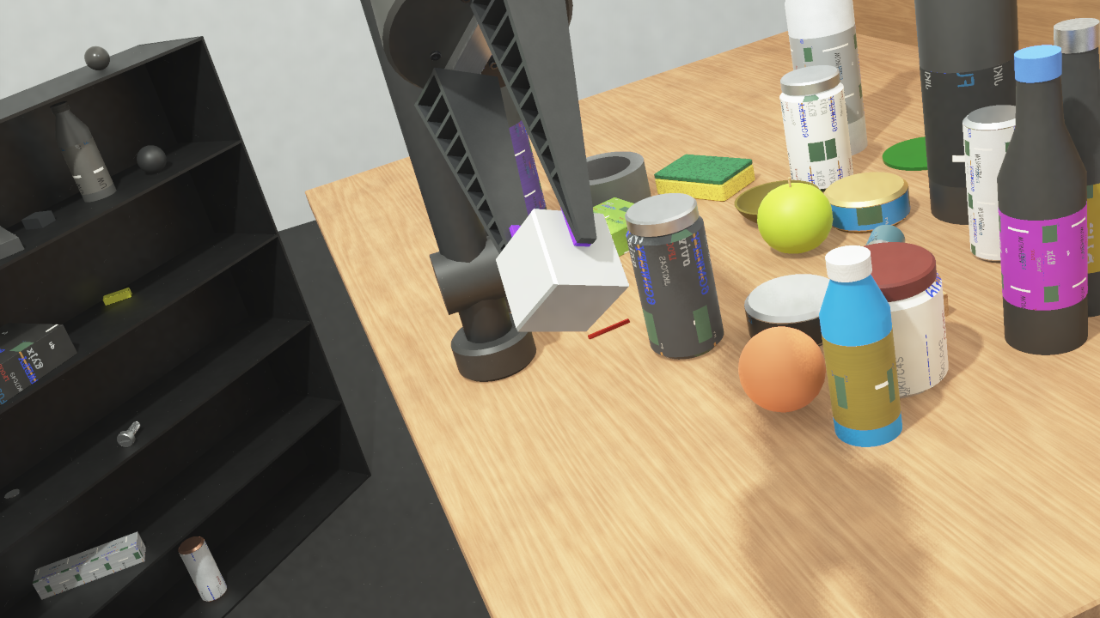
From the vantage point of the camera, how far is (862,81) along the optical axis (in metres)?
1.492

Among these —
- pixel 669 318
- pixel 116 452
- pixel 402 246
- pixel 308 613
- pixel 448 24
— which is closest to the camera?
pixel 448 24

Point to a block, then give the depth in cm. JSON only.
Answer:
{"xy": [559, 275], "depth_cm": 36.7}

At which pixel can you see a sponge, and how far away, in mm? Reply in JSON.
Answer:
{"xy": [705, 177], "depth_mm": 1229}

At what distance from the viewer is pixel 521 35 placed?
39.7cm

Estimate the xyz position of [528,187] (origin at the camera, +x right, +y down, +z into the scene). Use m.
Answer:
(-0.025, -0.140, 1.199)

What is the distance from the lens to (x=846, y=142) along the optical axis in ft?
3.809

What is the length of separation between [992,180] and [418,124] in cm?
50.0

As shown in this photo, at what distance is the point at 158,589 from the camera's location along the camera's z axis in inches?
85.89

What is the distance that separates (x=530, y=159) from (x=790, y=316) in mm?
429

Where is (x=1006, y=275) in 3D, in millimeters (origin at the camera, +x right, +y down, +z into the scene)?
(351, -26, 800)

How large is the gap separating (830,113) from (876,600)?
65.0 centimetres

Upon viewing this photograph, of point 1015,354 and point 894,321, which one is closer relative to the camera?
point 894,321

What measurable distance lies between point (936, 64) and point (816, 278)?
0.783 ft

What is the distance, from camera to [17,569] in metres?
1.924

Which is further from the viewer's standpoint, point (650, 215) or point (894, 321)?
point (650, 215)

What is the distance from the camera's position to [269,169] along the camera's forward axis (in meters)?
4.066

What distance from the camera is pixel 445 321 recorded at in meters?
1.113

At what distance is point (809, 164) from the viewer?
3.821ft
